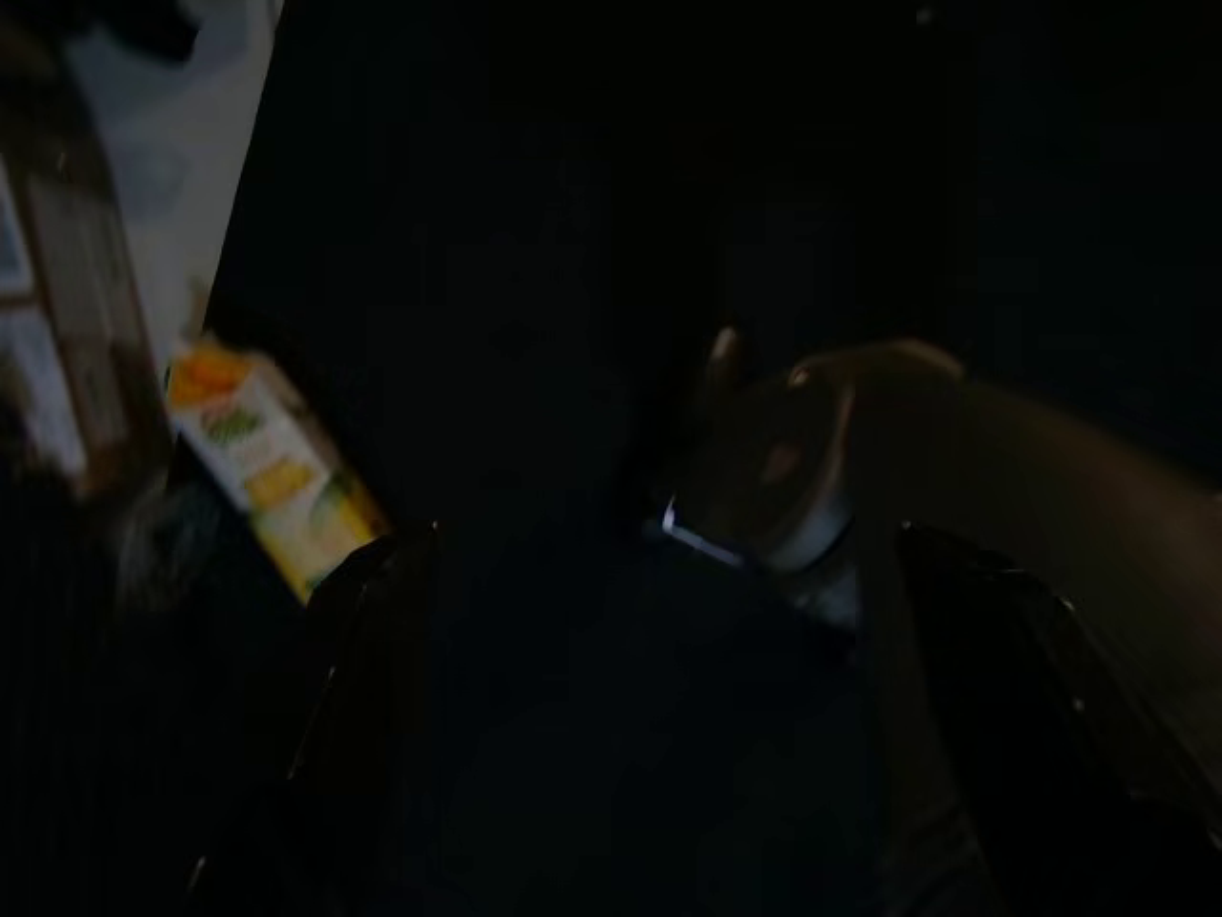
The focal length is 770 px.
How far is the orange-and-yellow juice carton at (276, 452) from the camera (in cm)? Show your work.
True span ≈ 7.5 cm
Endpoints: (224, 489), (315, 426)
Apparent span = √((315 - 224)² + (489 - 426)²) = 111 px
Depth = focal length × true span / apparent span = 770 × 7.5 / 111 = 52.0 cm
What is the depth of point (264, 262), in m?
0.556
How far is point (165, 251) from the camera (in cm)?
55.3
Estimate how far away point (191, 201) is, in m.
0.556
